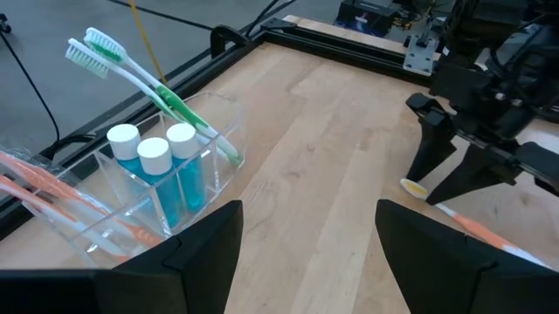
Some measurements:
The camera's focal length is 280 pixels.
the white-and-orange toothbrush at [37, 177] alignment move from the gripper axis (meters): 0.18 left and 0.02 down
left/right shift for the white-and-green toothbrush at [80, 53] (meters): 0.17 left
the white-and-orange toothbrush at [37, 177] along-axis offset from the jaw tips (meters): 0.08
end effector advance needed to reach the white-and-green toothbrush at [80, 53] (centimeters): 13
